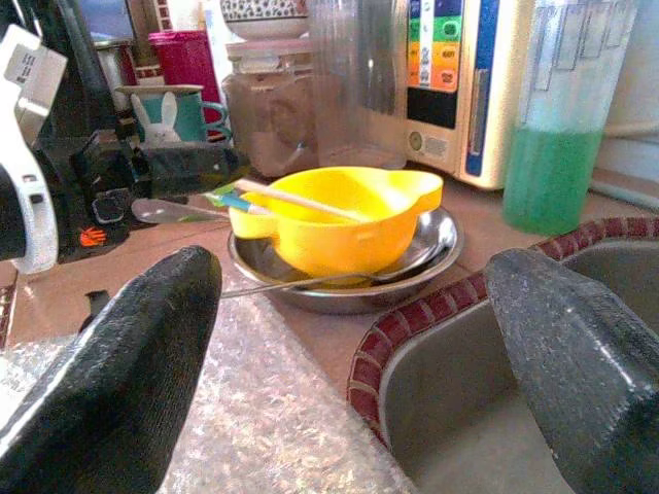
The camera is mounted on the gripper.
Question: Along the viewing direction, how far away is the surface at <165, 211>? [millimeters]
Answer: 219mm

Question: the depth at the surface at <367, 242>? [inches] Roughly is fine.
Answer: 10in

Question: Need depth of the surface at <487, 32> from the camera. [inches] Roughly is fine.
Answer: 13in

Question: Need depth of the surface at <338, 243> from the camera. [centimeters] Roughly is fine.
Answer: 24cm

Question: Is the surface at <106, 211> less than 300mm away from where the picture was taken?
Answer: Yes

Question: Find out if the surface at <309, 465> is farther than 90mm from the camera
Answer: Yes

